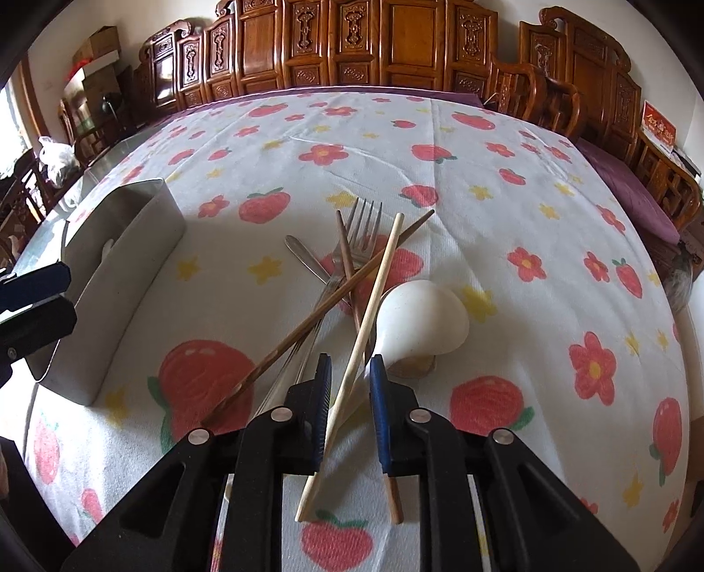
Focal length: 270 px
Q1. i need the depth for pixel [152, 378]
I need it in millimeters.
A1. 142

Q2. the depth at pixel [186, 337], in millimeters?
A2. 159

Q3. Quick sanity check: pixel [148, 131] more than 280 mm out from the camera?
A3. yes

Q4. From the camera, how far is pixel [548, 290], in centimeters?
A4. 16.6

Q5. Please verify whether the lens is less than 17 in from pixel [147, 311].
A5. yes

